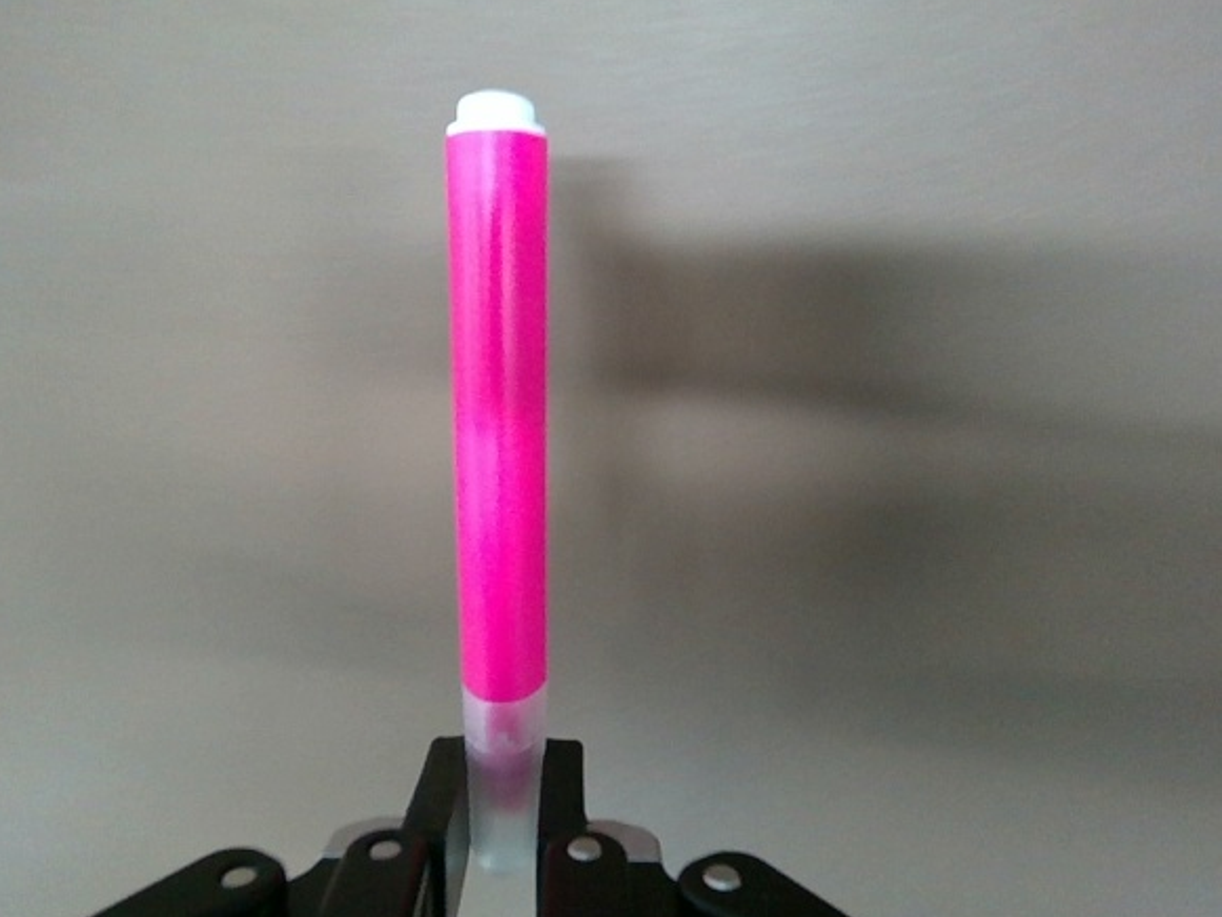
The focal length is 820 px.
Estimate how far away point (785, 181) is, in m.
0.160
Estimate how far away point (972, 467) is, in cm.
17.4
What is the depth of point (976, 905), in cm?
21.7
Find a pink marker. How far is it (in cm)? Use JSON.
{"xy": [495, 139], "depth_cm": 11.1}
